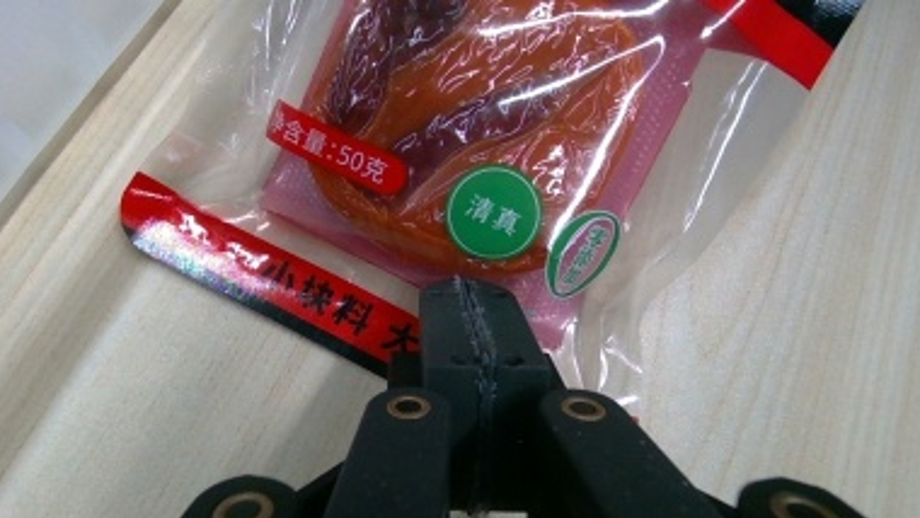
The true width of the green round label seen at (x=492, y=211) is 1.6 centimetres.
